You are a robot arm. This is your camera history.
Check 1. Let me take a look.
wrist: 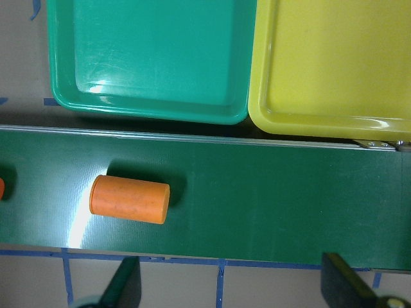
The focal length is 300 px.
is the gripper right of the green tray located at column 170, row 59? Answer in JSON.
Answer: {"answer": true}
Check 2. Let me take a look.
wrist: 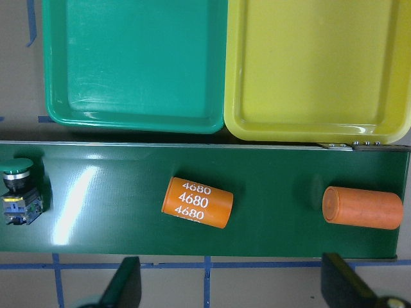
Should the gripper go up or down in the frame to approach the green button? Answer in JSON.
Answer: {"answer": "up"}
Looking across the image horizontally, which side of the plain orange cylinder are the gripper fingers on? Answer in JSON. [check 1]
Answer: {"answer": "right"}
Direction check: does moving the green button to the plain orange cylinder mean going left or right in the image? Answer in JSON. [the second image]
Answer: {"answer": "right"}
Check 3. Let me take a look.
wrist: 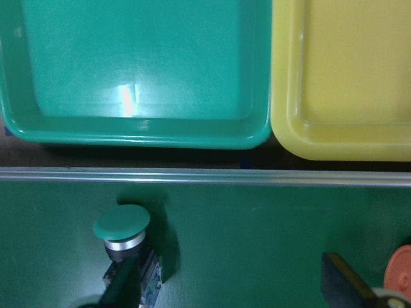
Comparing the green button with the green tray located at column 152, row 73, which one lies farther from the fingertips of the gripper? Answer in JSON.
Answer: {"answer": "green tray"}
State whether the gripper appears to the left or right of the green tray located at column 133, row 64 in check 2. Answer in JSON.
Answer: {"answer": "right"}
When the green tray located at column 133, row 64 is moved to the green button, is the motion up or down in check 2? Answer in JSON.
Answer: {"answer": "down"}
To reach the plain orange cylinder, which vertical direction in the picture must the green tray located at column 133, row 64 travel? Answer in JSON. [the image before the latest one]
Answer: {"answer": "down"}
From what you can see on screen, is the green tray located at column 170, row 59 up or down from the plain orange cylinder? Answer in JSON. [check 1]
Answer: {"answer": "up"}
